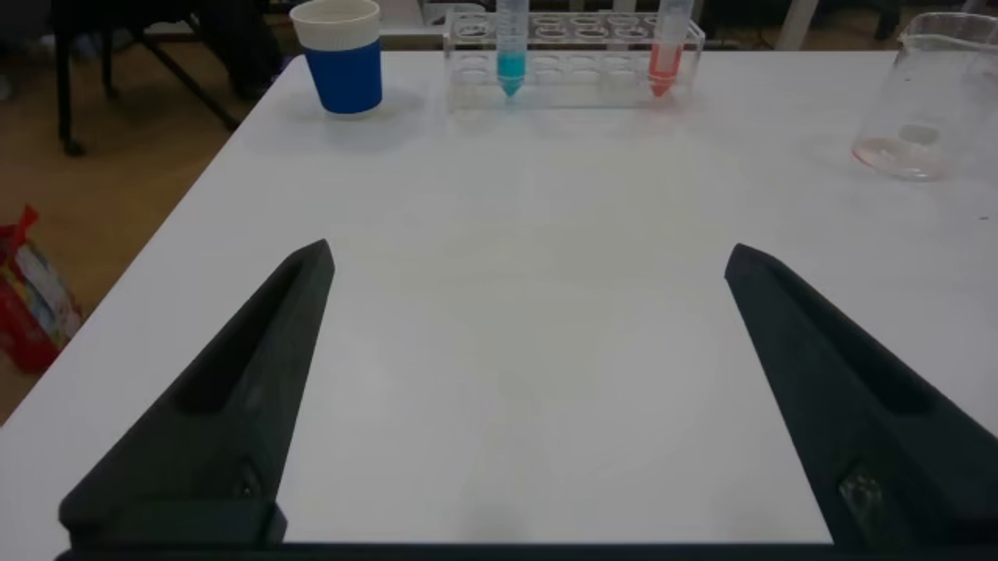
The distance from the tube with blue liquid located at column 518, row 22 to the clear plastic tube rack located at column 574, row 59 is 143 mm.
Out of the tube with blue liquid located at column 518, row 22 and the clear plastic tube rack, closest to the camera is the tube with blue liquid.
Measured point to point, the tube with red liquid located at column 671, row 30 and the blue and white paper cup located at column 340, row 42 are 292 mm apart.
